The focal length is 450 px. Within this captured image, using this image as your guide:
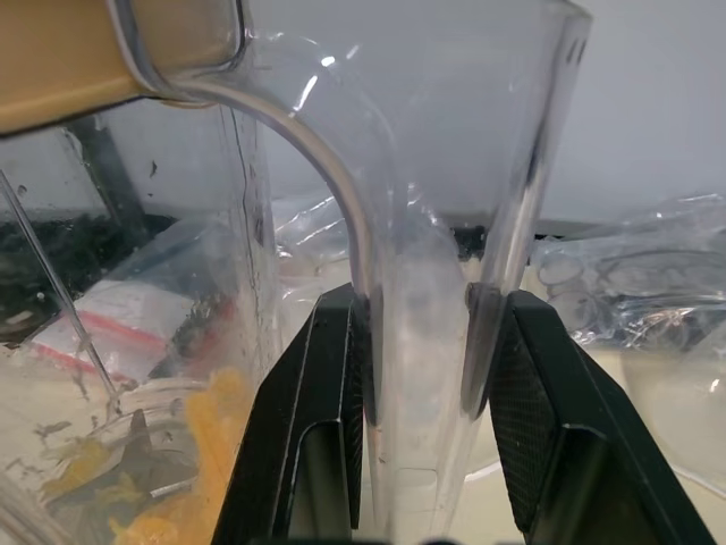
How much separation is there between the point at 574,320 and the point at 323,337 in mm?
406

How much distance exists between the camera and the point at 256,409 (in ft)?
0.206

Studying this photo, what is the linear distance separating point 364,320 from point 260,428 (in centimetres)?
2.6

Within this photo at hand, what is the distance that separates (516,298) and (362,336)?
0.028 m

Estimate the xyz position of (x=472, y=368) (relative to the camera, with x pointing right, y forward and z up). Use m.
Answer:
(0.021, 0.082, -0.017)

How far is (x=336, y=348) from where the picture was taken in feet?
0.230

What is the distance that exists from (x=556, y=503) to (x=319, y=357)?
0.133 ft

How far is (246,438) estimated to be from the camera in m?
0.060

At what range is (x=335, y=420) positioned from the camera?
0.062 m

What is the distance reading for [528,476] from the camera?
0.069 meters

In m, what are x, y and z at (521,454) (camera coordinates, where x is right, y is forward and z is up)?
(0.026, 0.072, -0.029)

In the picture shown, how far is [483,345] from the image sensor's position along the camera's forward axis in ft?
0.260

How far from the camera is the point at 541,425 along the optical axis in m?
0.064

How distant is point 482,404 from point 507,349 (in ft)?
0.057

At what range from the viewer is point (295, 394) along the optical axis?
2.51 inches

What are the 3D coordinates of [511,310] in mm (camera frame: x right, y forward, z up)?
(26, 77, -6)

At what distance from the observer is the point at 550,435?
61mm
